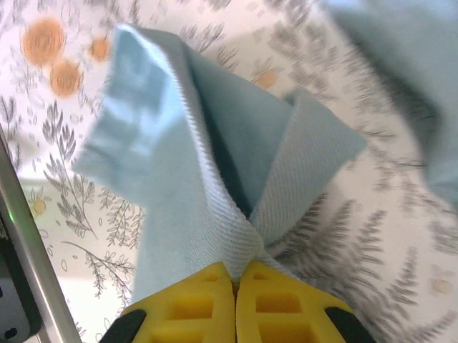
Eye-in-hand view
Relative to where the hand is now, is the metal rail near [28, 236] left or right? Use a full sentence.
Horizontally, the metal rail near [28, 236] is offset from the gripper to the left.
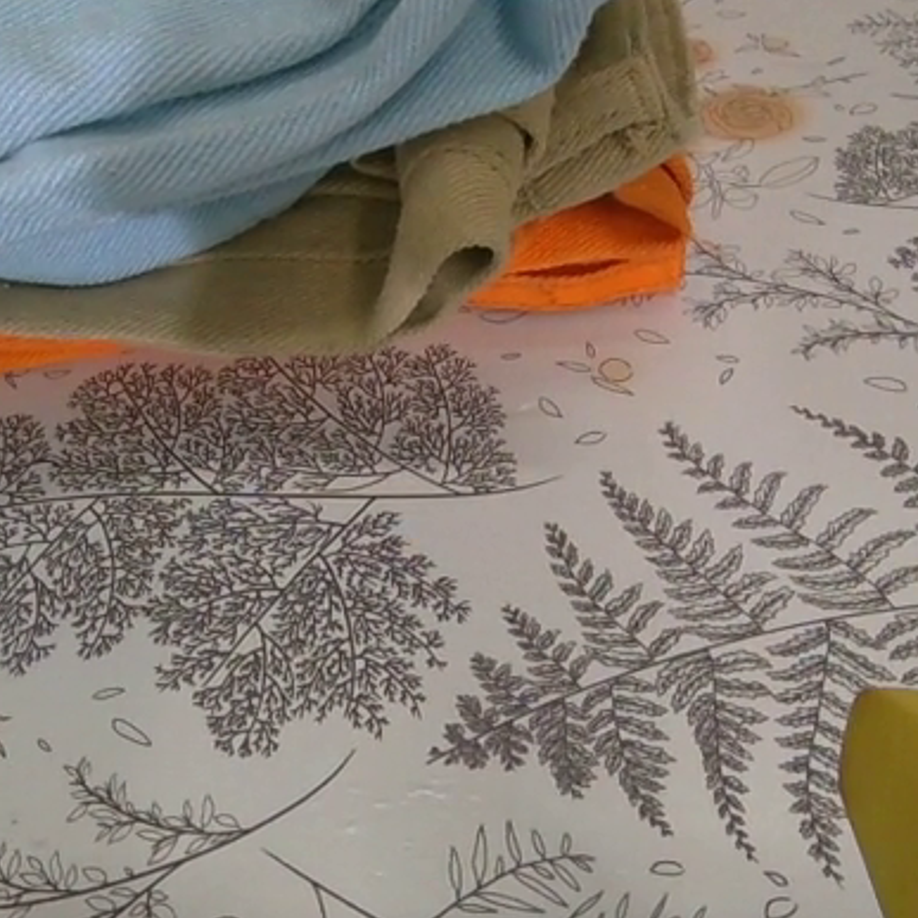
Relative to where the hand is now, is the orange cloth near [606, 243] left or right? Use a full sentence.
Horizontally, the orange cloth near [606, 243] is offset from the gripper to the right.
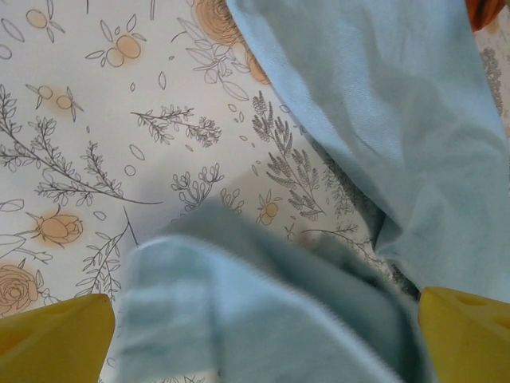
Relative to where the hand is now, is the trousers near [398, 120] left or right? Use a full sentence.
Horizontally, the trousers near [398, 120] is offset from the gripper to the right.
